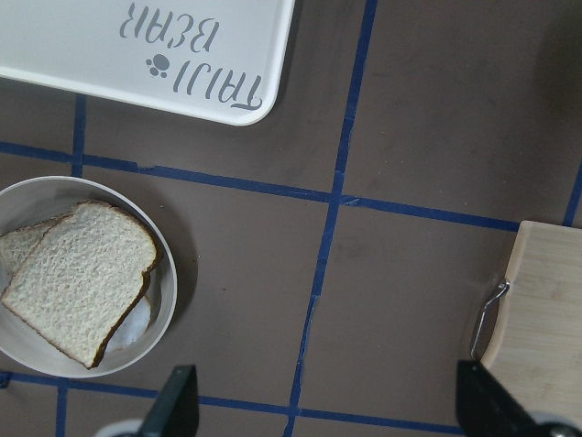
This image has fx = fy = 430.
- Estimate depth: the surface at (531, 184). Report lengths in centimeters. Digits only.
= 41.8
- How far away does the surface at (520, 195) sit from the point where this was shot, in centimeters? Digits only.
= 42.0
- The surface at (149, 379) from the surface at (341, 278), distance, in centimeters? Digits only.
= 23.0
